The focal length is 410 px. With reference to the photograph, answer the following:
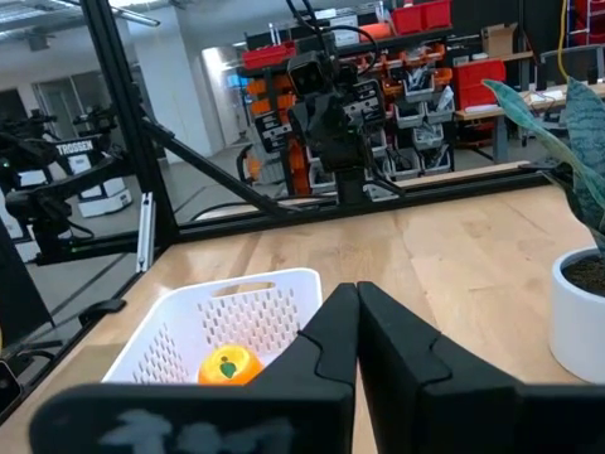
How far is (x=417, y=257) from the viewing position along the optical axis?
1.703ft

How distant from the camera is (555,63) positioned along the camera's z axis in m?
2.829

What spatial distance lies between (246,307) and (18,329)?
7.454ft

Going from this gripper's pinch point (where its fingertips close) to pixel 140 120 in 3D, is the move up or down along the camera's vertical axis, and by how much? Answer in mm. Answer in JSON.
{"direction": "up", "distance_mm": 197}

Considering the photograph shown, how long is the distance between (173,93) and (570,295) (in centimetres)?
516.5

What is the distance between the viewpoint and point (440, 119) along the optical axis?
210.7cm

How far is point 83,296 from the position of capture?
2.543 meters

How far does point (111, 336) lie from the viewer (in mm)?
479

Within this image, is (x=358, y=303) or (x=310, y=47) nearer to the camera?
(x=358, y=303)

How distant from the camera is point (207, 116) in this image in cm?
495.9

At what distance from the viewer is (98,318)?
534mm

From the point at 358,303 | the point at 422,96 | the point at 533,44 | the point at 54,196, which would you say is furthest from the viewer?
the point at 533,44

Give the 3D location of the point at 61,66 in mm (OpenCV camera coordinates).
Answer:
(-2591, -1725, 4414)

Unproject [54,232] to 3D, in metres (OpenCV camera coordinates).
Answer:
(-0.454, 0.011, 0.754)

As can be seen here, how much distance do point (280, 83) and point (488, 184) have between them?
227.1cm

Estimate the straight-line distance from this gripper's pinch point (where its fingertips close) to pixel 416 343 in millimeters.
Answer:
40

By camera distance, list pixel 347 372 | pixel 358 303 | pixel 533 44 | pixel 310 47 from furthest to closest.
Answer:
pixel 533 44, pixel 310 47, pixel 358 303, pixel 347 372

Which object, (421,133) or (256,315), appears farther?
(421,133)

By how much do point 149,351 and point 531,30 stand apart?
3.879m

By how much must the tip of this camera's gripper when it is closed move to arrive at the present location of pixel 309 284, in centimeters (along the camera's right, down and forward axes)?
(-0.7, 3.2, 25.4)

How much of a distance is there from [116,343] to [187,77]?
4.904 m

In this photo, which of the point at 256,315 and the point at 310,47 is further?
the point at 310,47

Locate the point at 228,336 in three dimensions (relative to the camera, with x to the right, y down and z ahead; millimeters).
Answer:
(-69, 102, 383)

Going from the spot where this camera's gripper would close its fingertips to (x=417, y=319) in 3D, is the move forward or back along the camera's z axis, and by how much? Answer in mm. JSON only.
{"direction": "back", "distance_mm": 29}

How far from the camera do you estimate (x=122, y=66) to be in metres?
0.671

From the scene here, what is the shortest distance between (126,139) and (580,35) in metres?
3.973

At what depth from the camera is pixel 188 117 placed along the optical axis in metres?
4.944
